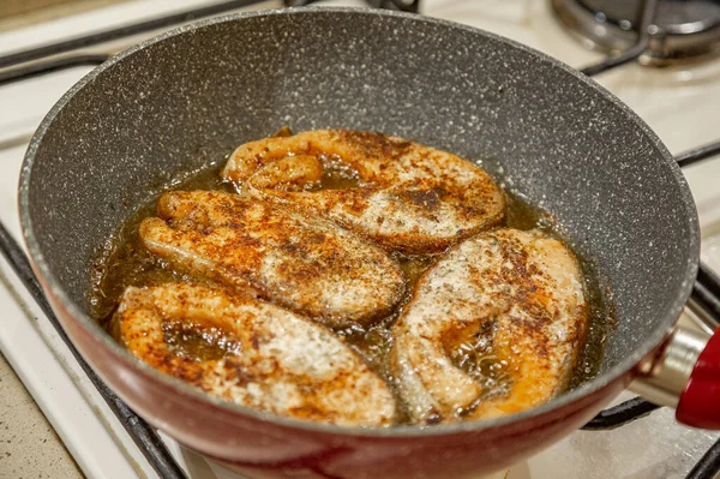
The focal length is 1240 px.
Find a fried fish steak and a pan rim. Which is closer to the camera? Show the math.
Fried fish steak: at (257, 355), depth ≈ 51.9 cm
Pan rim: at (354, 430), depth ≈ 44.0 cm
Compare the depths: 44.0 < 51.9
Answer: pan rim
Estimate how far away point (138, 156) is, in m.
0.63
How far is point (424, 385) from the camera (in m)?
0.53
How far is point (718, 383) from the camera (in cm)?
49.5
